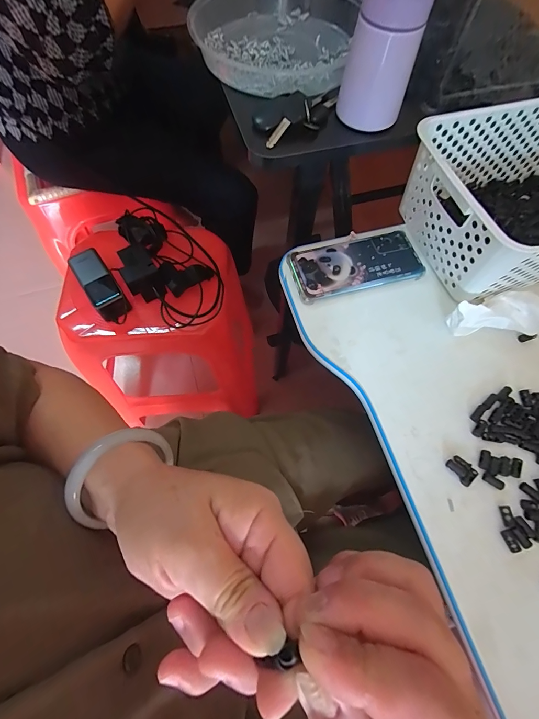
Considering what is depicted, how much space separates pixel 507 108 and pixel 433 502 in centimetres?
48.5

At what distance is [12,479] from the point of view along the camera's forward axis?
0.668 ft

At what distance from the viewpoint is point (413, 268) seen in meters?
0.430

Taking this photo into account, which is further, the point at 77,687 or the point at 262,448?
the point at 262,448

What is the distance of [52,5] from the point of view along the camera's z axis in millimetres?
431

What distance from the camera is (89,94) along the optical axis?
57.9cm

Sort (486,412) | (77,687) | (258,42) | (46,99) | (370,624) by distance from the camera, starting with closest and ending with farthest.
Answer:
1. (370,624)
2. (77,687)
3. (486,412)
4. (258,42)
5. (46,99)

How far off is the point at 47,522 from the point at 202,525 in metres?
0.117

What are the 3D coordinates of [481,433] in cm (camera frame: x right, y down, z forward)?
(22.3, 7.7, 35.0)

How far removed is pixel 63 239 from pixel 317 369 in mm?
762

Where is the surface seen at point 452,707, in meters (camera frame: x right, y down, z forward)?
(0.057, 0.108, 0.103)

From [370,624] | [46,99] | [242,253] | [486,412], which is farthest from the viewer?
[242,253]

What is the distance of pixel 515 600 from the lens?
297 mm

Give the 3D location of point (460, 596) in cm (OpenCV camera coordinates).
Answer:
(16.9, 21.0, 29.4)

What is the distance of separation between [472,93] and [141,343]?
0.621m

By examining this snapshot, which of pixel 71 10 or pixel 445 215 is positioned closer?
pixel 445 215

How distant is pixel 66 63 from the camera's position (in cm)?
46.4

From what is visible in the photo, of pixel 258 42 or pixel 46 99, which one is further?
pixel 46 99

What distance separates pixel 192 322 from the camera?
588 mm

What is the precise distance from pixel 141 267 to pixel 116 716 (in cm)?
55.8

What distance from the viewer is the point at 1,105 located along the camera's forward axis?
55.6 centimetres

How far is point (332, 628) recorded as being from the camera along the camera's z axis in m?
0.120

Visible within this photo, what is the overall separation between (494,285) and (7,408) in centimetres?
49.3
